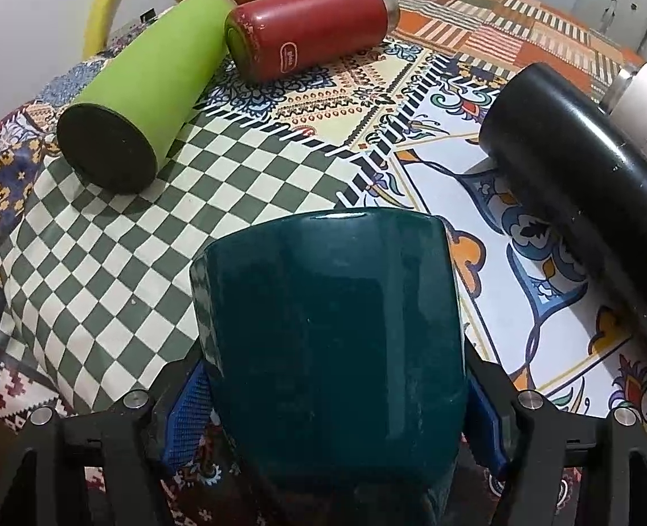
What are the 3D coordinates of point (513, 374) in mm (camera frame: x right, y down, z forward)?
(77, 47, 124)

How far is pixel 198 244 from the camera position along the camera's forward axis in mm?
160

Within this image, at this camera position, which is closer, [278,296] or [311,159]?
[278,296]

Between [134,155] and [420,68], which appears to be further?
[420,68]

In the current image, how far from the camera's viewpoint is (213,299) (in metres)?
0.08

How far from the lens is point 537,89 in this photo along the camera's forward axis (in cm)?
12.2

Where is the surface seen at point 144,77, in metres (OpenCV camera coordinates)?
(-0.093, -0.094, 0.146)

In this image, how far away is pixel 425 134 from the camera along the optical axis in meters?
0.19

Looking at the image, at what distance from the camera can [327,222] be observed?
7.2cm

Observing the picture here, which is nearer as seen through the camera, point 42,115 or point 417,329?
point 417,329

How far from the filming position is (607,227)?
4.38 inches

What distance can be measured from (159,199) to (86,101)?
0.225 ft

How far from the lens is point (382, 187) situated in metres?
0.17

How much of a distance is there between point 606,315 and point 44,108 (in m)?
0.61

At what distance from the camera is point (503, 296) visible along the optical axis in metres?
0.14

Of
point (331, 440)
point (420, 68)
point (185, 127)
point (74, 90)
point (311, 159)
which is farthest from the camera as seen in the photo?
point (74, 90)

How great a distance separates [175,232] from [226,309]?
0.10m

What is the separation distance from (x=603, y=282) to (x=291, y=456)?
0.16m

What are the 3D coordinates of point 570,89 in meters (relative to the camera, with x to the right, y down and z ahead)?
(0.115, -0.079, 0.119)

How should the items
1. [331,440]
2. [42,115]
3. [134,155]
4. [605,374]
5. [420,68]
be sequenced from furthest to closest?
[42,115]
[420,68]
[134,155]
[605,374]
[331,440]

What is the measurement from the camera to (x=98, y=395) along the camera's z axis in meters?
0.12

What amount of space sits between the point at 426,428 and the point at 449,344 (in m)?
0.02

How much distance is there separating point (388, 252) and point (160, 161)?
0.461 ft
